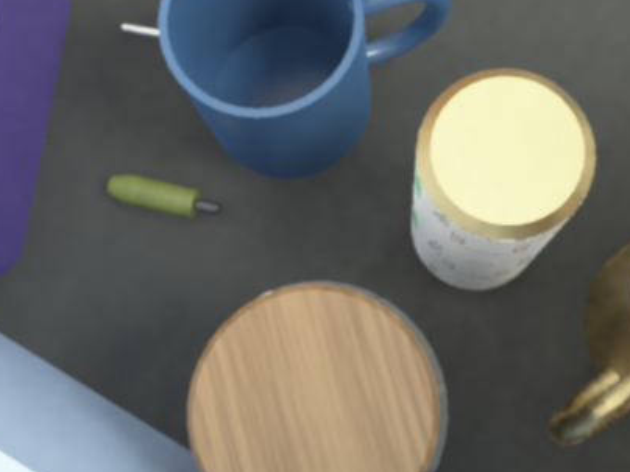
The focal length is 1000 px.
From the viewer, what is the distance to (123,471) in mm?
310

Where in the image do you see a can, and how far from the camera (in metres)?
(496, 175), 0.290 metres

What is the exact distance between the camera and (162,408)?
0.421 m

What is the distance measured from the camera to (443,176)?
29.1cm

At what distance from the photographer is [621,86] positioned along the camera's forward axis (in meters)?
0.427

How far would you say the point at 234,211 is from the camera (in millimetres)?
432

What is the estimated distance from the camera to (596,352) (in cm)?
39.7

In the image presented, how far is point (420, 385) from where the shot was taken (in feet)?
0.944
